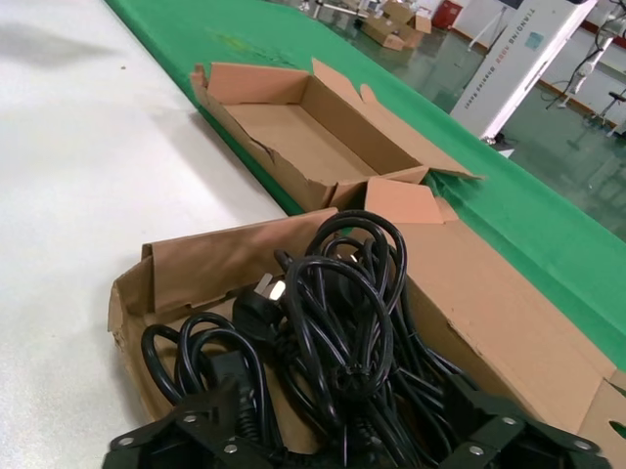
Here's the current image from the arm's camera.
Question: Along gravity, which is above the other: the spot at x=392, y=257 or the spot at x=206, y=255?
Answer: the spot at x=392, y=257

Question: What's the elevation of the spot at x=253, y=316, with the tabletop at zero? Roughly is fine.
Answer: 3 centimeters

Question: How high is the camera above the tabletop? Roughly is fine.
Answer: 25 centimeters

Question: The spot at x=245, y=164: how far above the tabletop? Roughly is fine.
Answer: 0 centimeters

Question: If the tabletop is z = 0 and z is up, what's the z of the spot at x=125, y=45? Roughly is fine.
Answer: 0 centimeters

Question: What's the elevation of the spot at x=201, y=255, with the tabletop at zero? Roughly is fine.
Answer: 6 centimeters

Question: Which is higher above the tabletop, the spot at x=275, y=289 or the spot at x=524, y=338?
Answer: the spot at x=275, y=289

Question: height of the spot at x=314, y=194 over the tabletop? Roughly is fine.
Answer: 4 centimeters

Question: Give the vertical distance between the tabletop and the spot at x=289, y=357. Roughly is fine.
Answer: 3 centimeters

